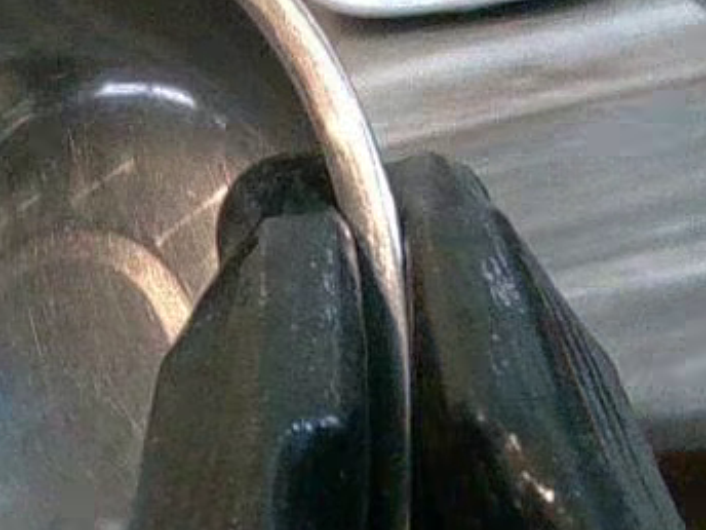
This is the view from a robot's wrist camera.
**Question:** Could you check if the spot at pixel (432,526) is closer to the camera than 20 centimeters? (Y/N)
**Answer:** Y

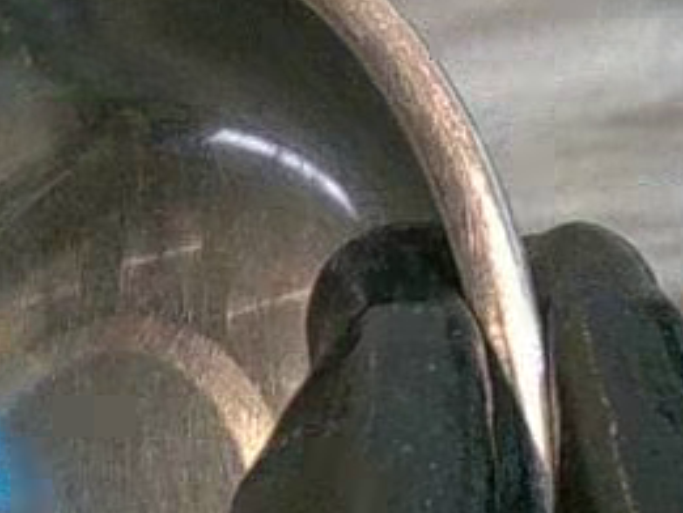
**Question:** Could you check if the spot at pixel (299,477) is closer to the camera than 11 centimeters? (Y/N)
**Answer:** Y

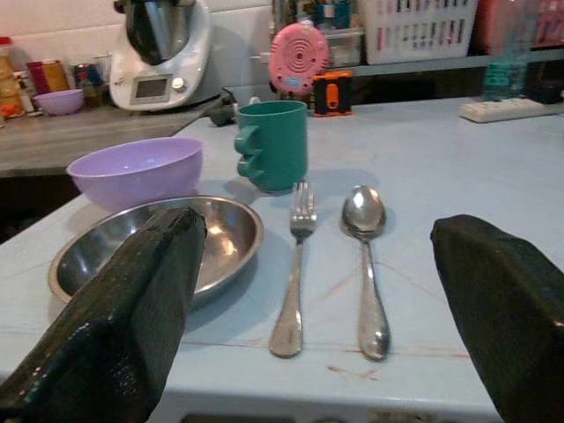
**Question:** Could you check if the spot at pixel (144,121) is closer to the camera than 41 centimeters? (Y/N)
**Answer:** N

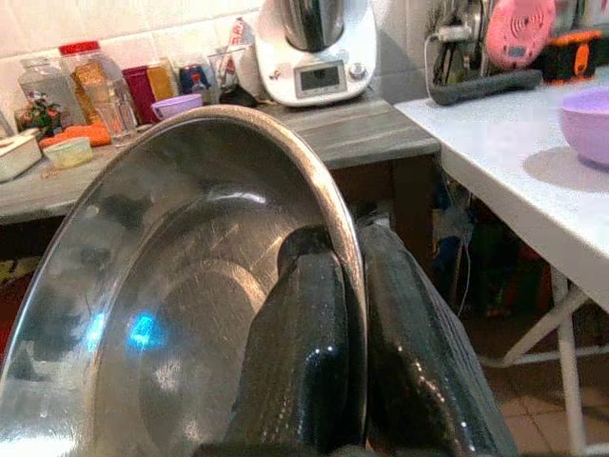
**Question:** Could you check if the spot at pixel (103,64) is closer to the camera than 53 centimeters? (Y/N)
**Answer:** N

